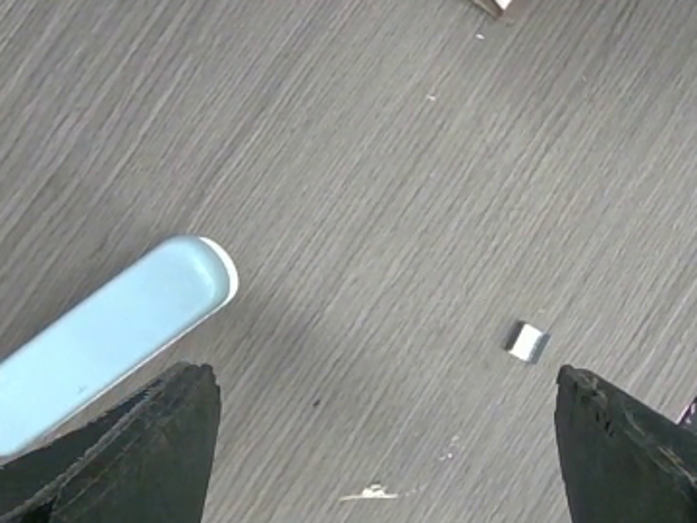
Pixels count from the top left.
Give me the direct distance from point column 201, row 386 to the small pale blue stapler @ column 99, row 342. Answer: About 13.1 centimeters
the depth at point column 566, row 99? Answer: About 32.7 centimeters
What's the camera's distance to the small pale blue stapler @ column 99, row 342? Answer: About 25.6 centimeters
